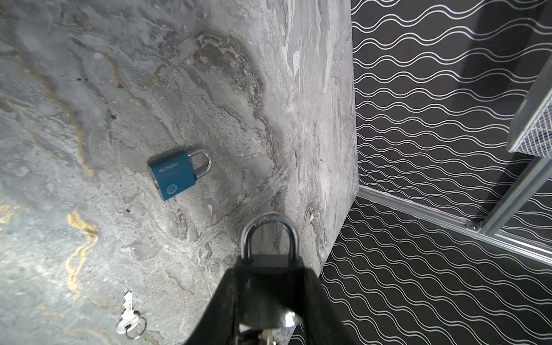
Operator: How far is pixel (176, 283) located from pixel (133, 74)? Report lengths in inches. Reply in plain English.
Robot: Estimated: 8.7 inches.
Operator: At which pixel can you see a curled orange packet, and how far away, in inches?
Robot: I'd need a view that shows the curled orange packet, and this one doesn't.
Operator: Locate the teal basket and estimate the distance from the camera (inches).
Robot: No teal basket in view, so I can't say.
Operator: Estimate the distance from the camera to the blue padlock. Report lengths in inches. Reply in plain English.
Robot: It's roughly 7.4 inches from the lens.
Operator: which one closer to camera, pixel (496, 13) or pixel (482, 82)? Reply in plain English.
Robot: Pixel (496, 13) is in front.
Operator: Is there a ringed spare key in this image? Reply YES or NO.
Robot: YES.
Operator: Where along the depth axis is the grey marble tabletop at (89, 89), counting from the camera? Report lengths in inches. Reply in plain English.
Robot: Maybe 5.5 inches.
